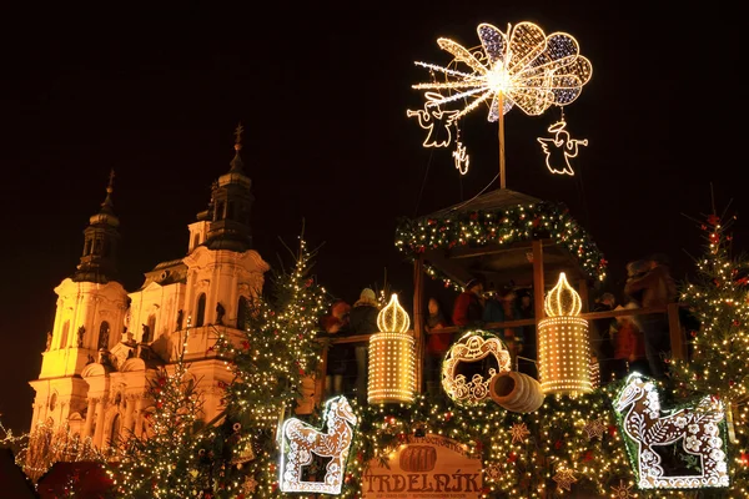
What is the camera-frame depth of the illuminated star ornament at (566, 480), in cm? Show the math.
Opposite edges: (552, 478), (576, 478)
Real size parallel to the image plane ≈ 27.1 cm
Size in the image = 576 − 552 = 24 px
Focal length ≈ 860 px
Distance from the camera = focal length × real size / size in the image = 860 × 27.1 / 24 = 971.1 cm
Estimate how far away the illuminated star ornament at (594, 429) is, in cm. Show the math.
Opposite edges: (583, 429), (605, 429)
Real size parallel to the image plane ≈ 25.9 cm
Size in the image = 605 − 583 = 22 px
Distance from the camera = focal length × real size / size in the image = 860 × 25.9 / 22 = 1012.5 cm
